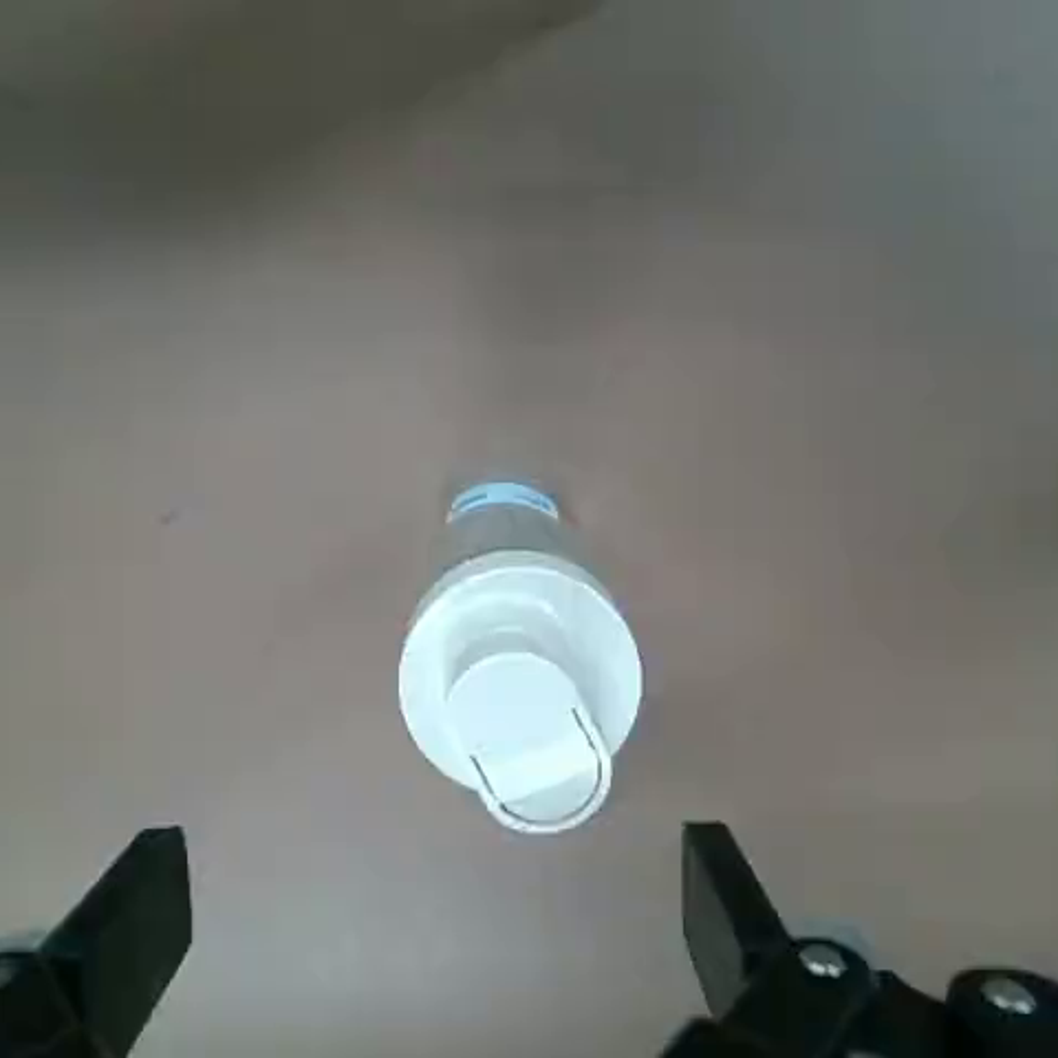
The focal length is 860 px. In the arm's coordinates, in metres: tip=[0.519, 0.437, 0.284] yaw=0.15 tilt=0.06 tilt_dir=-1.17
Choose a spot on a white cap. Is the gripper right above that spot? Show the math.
White cap: pixel (519, 666)
Where the gripper would land: (451, 730)
Offset right in the image ≈ 0.015 m
Offset up in the image ≈ 0.025 m
Image right, in the arm's axes = (cos(yaw), sin(yaw)) = (cos(0.15), sin(0.15)) = (0.989, 0.149)
Image up, in the arm's axes = (-sin(yaw), cos(yaw)) = (-0.149, 0.989)
Move = offset right · image right + offset up · image up = 0.015 · (0.989, 0.149) + 0.025 · (-0.149, 0.989) = (0.011, 0.027) m
Target = tip + move = (0.519, 0.437) + (0.011, 0.027) = (0.530, 0.464) m
Distance to move = √(0.011² + 0.027²) = 0.029 m
Lined up (within 0.02 m)? 0.029 ≥ 0.02, so no
